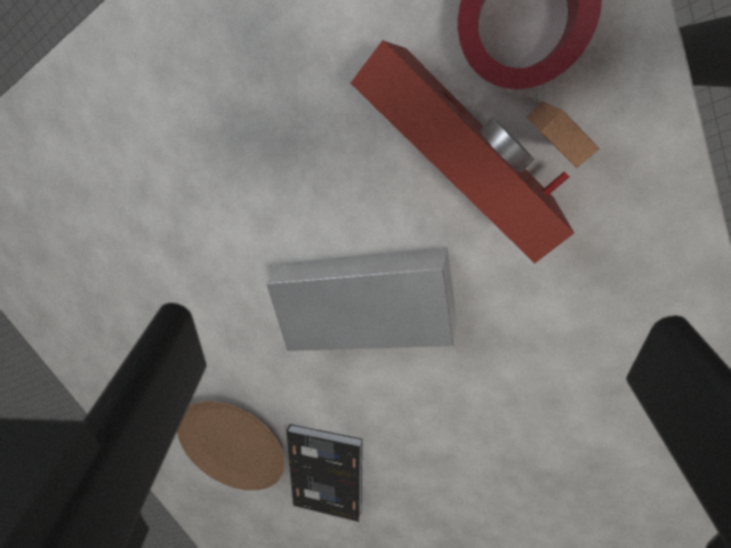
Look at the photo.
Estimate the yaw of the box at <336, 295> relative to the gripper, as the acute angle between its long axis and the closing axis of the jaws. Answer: 12°.
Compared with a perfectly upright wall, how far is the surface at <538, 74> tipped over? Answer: 90°.
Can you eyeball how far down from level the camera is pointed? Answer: 61°.
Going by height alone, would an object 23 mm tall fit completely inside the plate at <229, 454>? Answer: Nope.
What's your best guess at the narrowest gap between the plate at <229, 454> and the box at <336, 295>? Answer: 191 mm.
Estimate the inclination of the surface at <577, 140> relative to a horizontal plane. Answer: 0°.
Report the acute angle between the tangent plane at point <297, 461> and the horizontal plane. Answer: 0°.
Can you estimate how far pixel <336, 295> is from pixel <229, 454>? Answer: 442 mm.
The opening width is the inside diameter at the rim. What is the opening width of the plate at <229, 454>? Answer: 192 mm.
